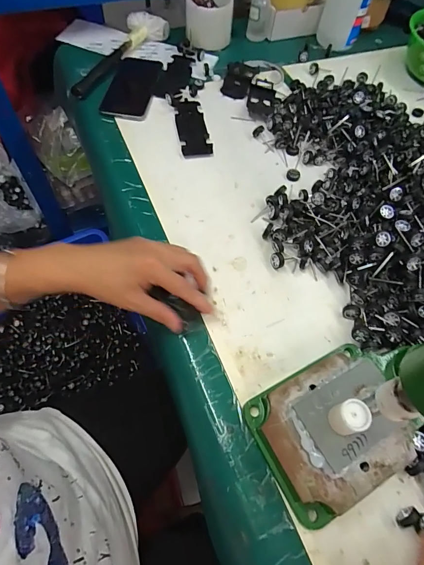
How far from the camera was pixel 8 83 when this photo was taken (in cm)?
85.1

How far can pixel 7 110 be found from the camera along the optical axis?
2.291ft

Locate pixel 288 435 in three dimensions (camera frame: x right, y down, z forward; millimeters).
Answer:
(69, 136, 315)

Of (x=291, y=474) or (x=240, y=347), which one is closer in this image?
(x=291, y=474)

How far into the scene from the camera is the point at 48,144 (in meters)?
0.80

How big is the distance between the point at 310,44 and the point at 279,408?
723mm

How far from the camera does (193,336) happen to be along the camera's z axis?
0.39 meters

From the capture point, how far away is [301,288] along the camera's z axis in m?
0.43

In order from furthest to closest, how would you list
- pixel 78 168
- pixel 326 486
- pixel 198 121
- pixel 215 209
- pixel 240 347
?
1. pixel 78 168
2. pixel 198 121
3. pixel 215 209
4. pixel 240 347
5. pixel 326 486

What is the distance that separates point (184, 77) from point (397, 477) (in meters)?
0.66

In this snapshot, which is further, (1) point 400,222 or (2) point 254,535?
(1) point 400,222

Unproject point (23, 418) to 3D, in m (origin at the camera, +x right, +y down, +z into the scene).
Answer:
(-0.236, 0.169, 0.443)

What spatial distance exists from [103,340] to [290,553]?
2.694ft

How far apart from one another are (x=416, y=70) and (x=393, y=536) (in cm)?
74.7

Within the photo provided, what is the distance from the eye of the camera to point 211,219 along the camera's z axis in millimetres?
468

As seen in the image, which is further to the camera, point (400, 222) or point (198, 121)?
point (198, 121)

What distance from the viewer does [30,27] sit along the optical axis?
0.72 m

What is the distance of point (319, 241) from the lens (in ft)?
1.48

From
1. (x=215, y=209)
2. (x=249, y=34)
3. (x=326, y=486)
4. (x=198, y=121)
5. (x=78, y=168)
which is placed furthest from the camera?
(x=78, y=168)

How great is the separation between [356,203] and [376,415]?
269mm

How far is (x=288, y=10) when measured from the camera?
0.67 metres

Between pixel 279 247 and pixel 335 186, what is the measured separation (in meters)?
0.14

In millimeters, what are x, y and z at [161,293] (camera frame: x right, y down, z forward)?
(-54, 11, 374)
